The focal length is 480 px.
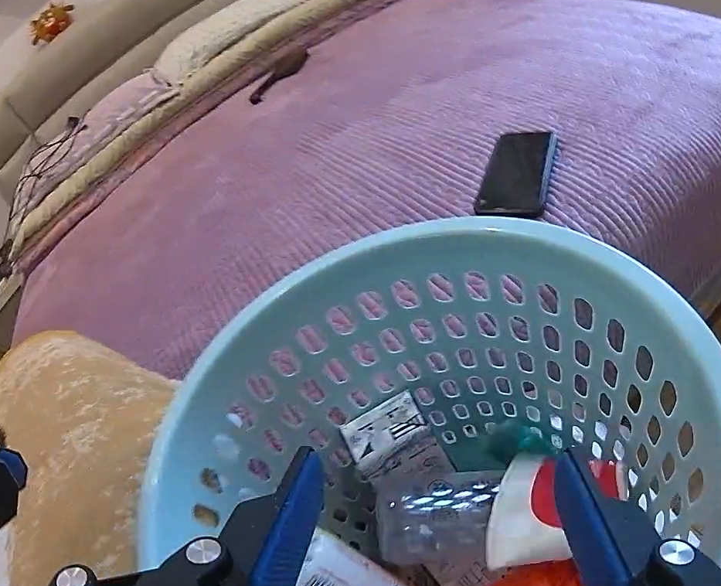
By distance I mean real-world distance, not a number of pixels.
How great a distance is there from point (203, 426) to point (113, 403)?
75 millimetres

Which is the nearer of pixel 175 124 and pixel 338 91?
pixel 338 91

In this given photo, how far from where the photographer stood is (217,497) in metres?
0.24

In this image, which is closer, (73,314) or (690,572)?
(690,572)

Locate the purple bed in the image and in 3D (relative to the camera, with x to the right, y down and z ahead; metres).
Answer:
(444, 90), at (0.134, -0.358, 0.773)

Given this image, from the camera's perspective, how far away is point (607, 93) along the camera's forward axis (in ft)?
1.92

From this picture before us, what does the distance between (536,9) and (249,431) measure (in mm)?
1130

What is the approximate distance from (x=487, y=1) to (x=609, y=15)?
0.42 meters

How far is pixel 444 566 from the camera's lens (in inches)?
10.77

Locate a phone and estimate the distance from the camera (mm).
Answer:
(518, 172), 523 mm

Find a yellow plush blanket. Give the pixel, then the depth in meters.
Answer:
(58, 399), 0.271 meters

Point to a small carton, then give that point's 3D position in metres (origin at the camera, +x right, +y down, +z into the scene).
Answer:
(390, 434), at (0.018, 0.091, 0.298)

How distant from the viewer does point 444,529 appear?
27.6 cm

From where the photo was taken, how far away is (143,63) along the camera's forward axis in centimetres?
168.0

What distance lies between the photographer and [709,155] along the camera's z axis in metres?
0.46

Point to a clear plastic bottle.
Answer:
(437, 515)

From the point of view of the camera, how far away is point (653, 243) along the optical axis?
45.4cm

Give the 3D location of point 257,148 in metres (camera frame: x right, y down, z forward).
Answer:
(-0.218, -0.297, 0.942)

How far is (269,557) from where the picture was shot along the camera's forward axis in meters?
0.08

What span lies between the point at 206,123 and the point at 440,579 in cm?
135.8

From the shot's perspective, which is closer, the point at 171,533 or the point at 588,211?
the point at 171,533

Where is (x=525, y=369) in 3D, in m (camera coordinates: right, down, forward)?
(0.104, 0.047, 0.284)

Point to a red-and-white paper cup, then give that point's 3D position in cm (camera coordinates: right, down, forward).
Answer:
[522, 515], at (8.4, 11.9, 22.5)
